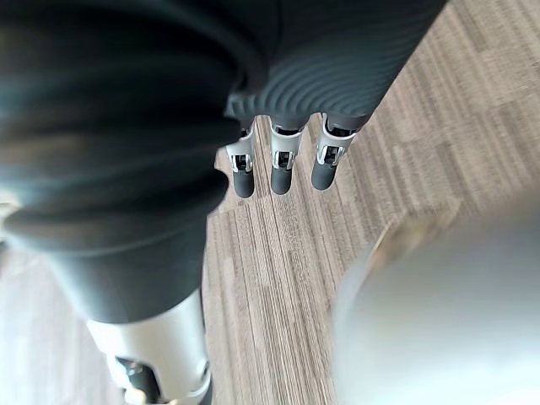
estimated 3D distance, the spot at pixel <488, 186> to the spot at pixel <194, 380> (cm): 61.4
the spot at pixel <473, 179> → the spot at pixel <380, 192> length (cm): 16.9
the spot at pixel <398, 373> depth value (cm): 15.3
